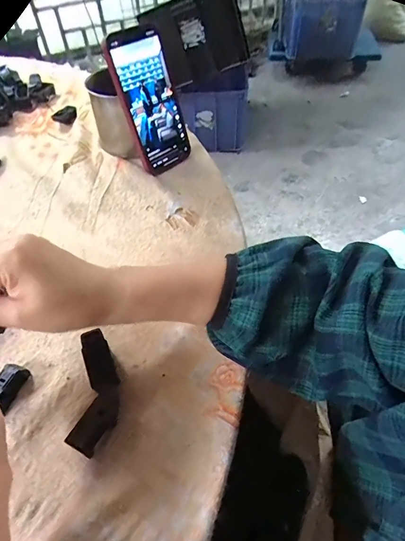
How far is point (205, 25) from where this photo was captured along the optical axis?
1.582m

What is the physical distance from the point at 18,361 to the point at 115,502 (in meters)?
0.147

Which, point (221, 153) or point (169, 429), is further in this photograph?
point (221, 153)

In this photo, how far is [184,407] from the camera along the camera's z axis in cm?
29.0

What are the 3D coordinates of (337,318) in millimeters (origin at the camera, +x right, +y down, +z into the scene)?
(107, 38, 286)

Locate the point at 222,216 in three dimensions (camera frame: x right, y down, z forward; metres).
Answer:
(0.024, -0.064, 0.424)

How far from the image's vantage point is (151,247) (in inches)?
15.70

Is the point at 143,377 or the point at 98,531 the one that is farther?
the point at 143,377

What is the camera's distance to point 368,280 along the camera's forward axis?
0.934ft

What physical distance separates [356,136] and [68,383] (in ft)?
7.577

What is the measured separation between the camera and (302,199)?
1731mm

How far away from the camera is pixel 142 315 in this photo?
0.267m

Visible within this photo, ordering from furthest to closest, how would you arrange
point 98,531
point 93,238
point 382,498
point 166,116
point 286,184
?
point 286,184 → point 166,116 → point 93,238 → point 382,498 → point 98,531

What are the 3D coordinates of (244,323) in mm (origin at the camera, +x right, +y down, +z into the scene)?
(33, 41, 281)

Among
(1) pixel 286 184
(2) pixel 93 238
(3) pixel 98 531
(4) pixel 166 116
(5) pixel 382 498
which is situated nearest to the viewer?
(3) pixel 98 531

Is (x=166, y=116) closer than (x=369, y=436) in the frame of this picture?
No

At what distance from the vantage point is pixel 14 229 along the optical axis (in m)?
0.422

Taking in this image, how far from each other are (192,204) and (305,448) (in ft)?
1.233

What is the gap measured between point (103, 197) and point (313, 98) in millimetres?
2345

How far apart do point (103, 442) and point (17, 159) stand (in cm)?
41.5

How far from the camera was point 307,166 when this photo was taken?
1942 mm

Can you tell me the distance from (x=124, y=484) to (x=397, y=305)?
0.236 m

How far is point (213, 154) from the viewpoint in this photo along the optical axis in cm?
207.5
